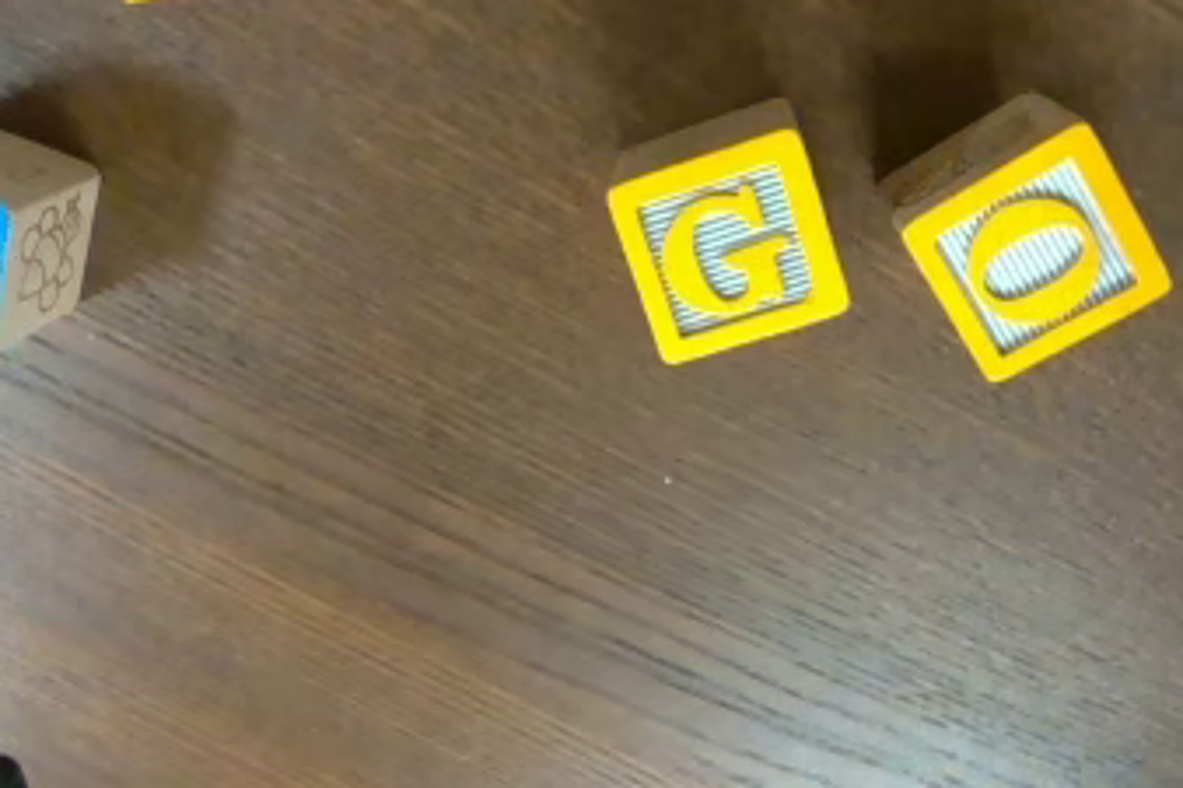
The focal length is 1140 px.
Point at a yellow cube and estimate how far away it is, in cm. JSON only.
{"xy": [1013, 208], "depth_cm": 16.6}
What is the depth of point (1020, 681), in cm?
23.3
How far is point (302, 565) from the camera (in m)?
0.24
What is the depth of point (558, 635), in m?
0.24
